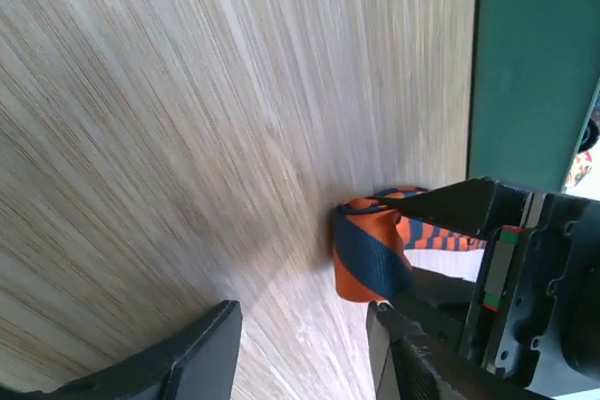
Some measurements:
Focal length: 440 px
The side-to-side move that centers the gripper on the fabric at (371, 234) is 0.028 m to the right.
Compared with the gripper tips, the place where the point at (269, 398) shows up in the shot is lower.
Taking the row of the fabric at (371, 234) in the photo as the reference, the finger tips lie below it.
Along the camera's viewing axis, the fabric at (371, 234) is 0.177 m out.
